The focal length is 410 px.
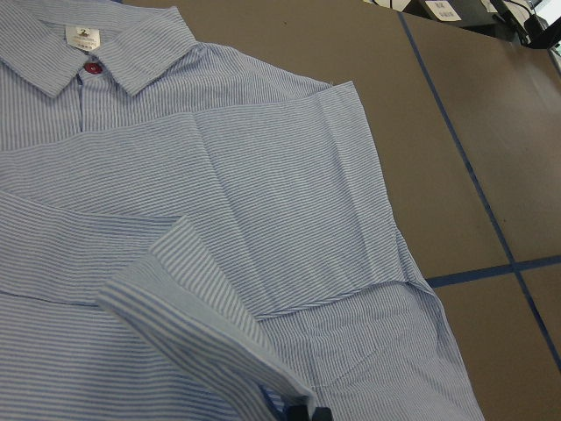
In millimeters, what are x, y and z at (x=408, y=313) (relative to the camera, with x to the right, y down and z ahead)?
(112, 88, 356)

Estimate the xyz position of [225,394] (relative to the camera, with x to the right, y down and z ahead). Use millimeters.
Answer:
(-25, 83, 186)

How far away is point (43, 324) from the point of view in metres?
0.236

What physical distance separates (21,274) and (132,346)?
0.260 ft

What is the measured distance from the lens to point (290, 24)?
0.474 metres

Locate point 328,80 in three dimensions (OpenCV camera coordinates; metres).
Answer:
(0.053, -0.149, 0.460)

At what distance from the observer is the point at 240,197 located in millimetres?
339

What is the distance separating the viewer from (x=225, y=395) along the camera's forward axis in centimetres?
18.7

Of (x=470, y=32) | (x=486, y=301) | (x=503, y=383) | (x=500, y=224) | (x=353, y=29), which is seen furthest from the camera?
(x=470, y=32)

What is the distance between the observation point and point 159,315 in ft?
0.601

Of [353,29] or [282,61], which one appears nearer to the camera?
[282,61]

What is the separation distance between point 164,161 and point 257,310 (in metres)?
0.136

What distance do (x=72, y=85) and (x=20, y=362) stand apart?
8.12 inches

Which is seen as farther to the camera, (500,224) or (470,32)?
(470,32)

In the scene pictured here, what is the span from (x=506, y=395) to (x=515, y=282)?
0.426 feet

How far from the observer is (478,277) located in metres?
0.426

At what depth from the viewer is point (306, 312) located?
314 mm

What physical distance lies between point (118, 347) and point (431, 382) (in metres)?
0.250

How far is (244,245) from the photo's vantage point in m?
0.322

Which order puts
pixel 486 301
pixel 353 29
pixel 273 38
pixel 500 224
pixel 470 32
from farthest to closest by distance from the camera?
1. pixel 470 32
2. pixel 353 29
3. pixel 500 224
4. pixel 273 38
5. pixel 486 301

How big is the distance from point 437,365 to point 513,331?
0.120 metres

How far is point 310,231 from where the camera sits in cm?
35.7

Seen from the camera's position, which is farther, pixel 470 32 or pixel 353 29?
pixel 470 32
